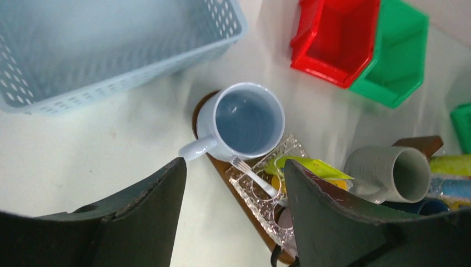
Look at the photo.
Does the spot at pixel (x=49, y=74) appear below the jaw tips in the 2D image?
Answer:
No.
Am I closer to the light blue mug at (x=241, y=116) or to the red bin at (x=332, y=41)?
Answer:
The light blue mug.
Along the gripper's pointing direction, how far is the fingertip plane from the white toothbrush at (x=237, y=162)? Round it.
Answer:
~8 centimetres.
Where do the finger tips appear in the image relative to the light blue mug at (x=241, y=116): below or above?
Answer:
Below.
